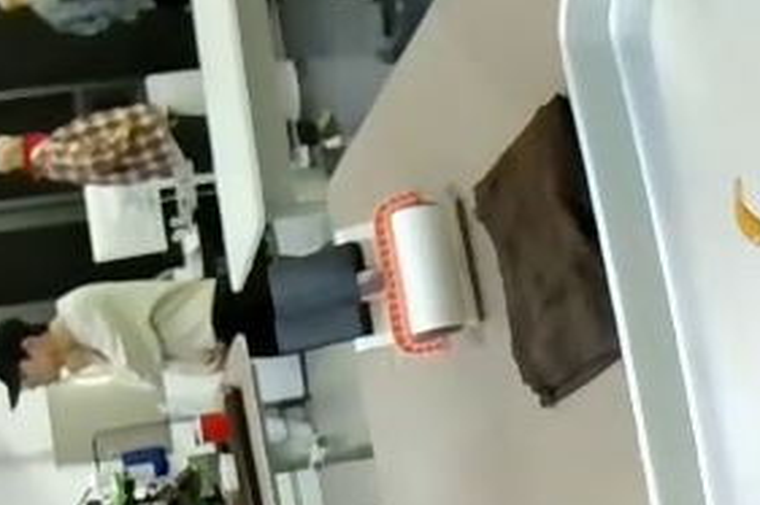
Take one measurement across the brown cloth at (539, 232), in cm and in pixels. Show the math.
True span: about 17.2 cm
Endpoints: (518, 139), (574, 389)
Span in pixels = sqrt((574 - 518)^2 + (389 - 139)^2) = 256 px
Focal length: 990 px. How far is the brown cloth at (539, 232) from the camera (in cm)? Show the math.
Depth = focal length * true span / span in pixels = 990 * 17.2 / 256 = 66.5 cm
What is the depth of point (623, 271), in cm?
51.8
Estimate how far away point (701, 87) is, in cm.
46.0
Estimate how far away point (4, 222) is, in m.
6.002
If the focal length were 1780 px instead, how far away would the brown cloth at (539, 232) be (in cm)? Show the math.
Depth = focal length * true span / span in pixels = 1780 * 17.2 / 256 = 119.6 cm
